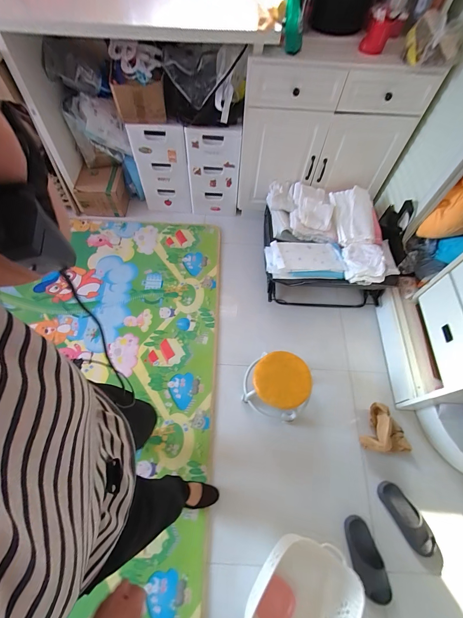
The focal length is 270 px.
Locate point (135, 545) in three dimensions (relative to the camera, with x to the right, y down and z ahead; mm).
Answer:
(-188, 465, 460)

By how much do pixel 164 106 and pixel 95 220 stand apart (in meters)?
0.748

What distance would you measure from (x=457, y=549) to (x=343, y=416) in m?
0.602

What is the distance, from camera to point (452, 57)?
1.180m

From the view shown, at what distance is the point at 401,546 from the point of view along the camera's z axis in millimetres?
906

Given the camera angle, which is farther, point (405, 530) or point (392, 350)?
point (392, 350)

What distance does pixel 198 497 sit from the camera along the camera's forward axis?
96.0 cm

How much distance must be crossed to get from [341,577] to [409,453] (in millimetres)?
594

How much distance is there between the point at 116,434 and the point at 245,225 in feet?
5.219

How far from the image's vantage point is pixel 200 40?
1182mm

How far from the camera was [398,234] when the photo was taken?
1365 millimetres

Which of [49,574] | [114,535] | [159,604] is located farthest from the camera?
[159,604]

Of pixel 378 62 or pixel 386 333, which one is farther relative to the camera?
pixel 386 333

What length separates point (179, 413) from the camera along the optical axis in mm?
1158

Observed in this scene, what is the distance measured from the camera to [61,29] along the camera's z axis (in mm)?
1242

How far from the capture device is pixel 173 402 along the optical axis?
118.6cm

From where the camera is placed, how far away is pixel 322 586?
0.811 m

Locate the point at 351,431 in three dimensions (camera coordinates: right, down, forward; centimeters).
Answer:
(54.1, 57.0, 117.1)

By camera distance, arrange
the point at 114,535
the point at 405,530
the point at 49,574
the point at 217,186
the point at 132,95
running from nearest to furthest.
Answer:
the point at 49,574, the point at 114,535, the point at 405,530, the point at 132,95, the point at 217,186

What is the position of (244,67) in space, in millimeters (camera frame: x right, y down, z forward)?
(47, -960, 1243)

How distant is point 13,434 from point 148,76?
1.520 meters

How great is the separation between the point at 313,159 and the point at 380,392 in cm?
120.8

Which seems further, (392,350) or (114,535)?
(392,350)
